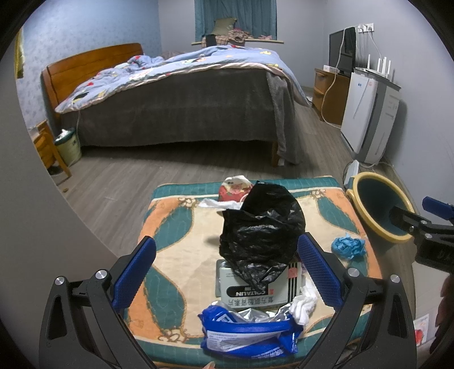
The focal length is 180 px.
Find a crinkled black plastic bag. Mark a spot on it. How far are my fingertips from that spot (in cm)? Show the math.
Where the fingertips would meet: pixel (227, 233), depth ≈ 13.1 cm
Crinkled black plastic bag: pixel (261, 224), depth ≈ 24.2 cm
Forward = object depth - fingertip depth = 24.2 - 13.1 = 11.1 cm
Right of the fingertips ≈ 4.9 cm
Down from the fingertips ≈ 1.8 cm
Distance = √(forward² + right² + down²) = √(11.1² + 4.9² + 1.8²) = 12.3 cm
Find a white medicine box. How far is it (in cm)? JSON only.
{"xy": [255, 289], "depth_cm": 21.0}
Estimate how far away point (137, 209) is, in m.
0.702
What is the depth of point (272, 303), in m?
0.223
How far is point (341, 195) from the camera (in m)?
0.396
